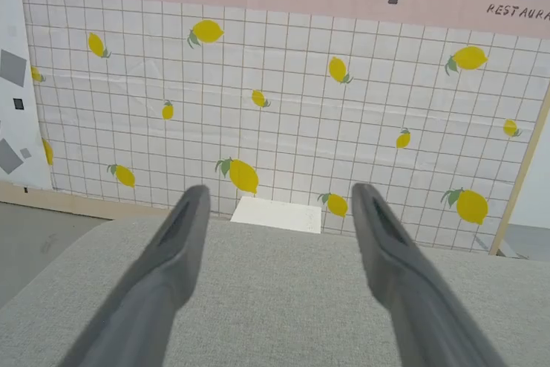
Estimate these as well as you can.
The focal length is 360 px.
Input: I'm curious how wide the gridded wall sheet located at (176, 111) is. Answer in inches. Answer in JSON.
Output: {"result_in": 18.4}
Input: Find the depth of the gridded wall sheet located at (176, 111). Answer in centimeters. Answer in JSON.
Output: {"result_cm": 94.1}
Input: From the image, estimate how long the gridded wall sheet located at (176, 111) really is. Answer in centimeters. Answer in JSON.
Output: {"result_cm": 125.4}
